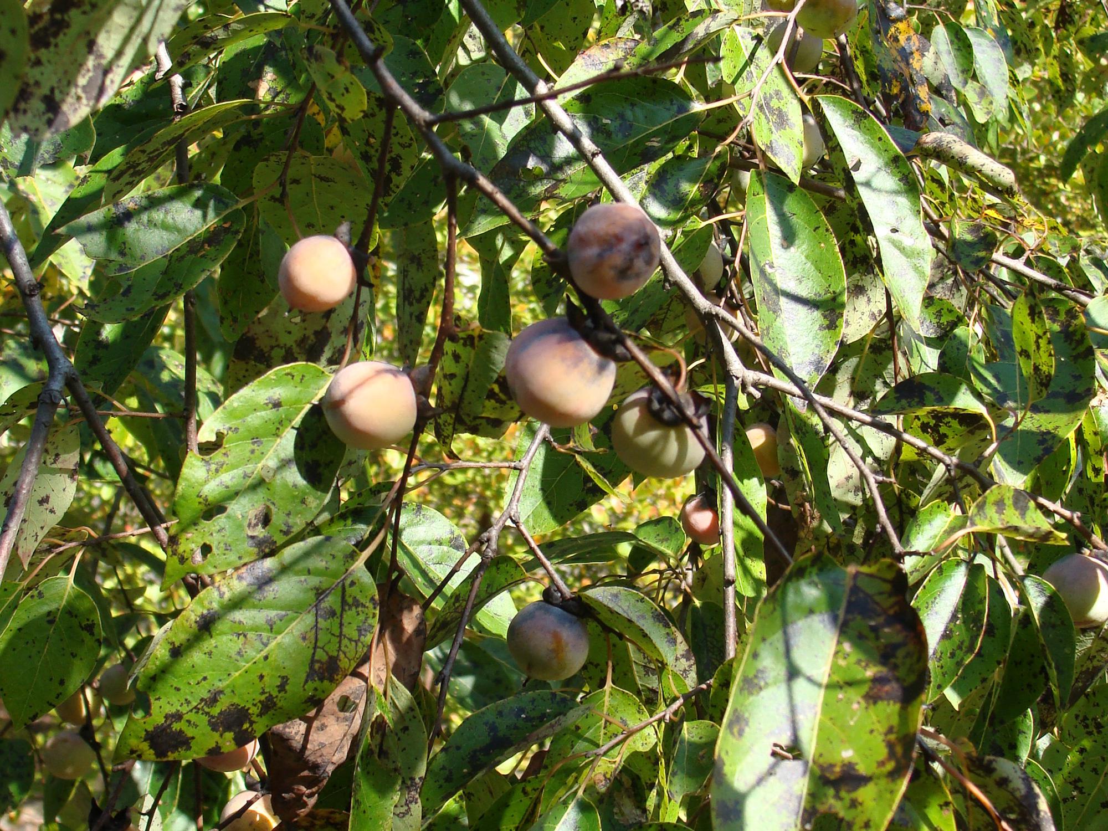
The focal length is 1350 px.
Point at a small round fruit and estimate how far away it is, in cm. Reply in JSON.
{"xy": [557, 373], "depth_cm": 41.4}
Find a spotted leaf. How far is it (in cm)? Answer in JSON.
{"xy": [251, 652], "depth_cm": 47.0}
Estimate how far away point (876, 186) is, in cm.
57.8
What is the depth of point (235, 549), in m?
0.484
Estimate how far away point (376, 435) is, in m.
0.465
